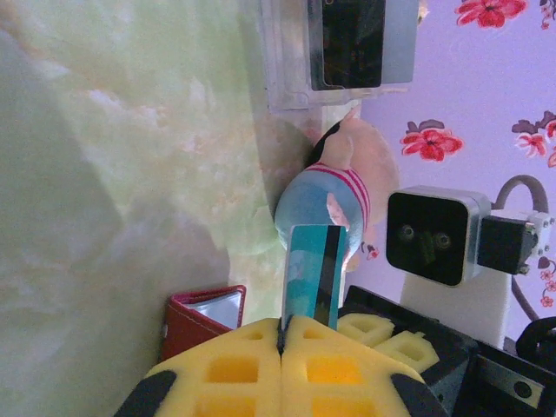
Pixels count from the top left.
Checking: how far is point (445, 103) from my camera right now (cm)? It's 68.8 centimeters away.
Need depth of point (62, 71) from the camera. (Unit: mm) Depth: 110 millimeters.
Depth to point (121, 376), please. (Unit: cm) Looks like 14.5 centimeters.
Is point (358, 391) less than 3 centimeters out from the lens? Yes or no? No
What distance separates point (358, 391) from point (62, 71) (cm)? 12.4 centimeters or so.
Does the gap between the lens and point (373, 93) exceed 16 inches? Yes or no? No
